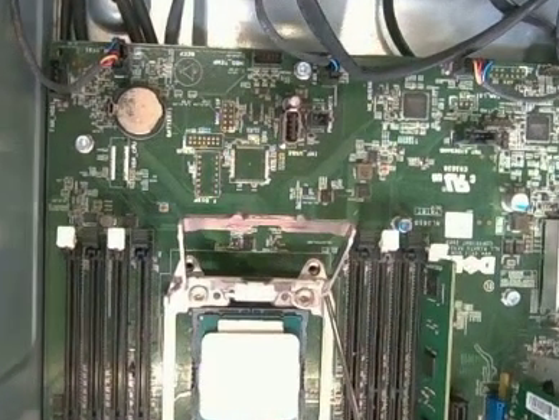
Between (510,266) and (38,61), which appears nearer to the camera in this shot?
(38,61)

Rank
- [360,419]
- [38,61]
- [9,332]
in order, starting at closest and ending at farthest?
1. [9,332]
2. [38,61]
3. [360,419]

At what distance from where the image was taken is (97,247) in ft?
0.76

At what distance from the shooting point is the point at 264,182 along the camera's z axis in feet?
0.84

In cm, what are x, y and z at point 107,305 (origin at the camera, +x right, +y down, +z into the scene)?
(-7.6, 4.2, 24.6)

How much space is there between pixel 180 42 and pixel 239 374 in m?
0.15

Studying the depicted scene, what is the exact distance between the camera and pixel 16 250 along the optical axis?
0.22 m

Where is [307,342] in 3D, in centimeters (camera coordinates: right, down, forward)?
(1.3, 6.0, 25.8)

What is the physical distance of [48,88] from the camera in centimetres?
24.6

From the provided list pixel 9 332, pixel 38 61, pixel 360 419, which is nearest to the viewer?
pixel 9 332

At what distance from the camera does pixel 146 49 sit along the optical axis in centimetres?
25.1

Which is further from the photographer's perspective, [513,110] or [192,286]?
[513,110]

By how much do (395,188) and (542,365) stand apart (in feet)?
0.32

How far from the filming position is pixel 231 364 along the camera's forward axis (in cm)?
24.6

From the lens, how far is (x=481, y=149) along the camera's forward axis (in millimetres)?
268

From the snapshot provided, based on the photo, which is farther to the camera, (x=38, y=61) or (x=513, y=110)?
(x=513, y=110)

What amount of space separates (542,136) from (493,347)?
0.330 ft

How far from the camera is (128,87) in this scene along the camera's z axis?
24.9 centimetres

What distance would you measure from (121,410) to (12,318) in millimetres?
67

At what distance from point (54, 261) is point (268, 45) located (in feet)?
0.46

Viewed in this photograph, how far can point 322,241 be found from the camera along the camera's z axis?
0.852 feet

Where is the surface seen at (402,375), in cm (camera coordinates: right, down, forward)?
(5.6, 7.6, 26.1)

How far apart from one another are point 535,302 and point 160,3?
0.23 meters
